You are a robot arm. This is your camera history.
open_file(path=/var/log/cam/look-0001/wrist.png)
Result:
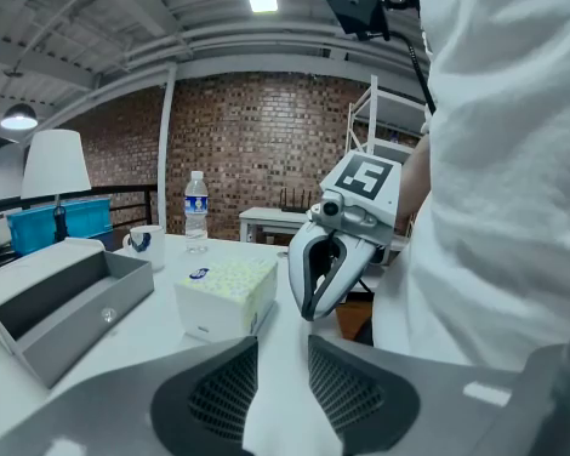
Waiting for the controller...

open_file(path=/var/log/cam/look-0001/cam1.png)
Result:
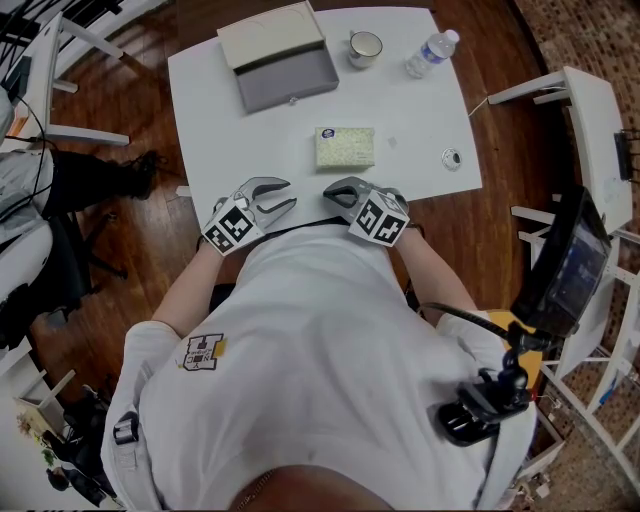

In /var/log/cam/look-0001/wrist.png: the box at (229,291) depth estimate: 0.18 m
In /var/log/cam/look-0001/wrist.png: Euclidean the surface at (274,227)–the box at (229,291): 1.24 m
